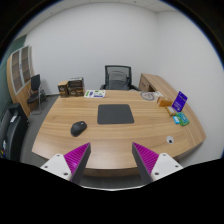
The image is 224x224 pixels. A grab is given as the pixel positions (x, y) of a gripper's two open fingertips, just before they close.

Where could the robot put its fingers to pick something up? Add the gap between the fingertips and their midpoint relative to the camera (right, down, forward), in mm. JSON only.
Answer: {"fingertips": [[70, 127], [77, 136]], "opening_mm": 88, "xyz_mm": [-234, 124, 489]}

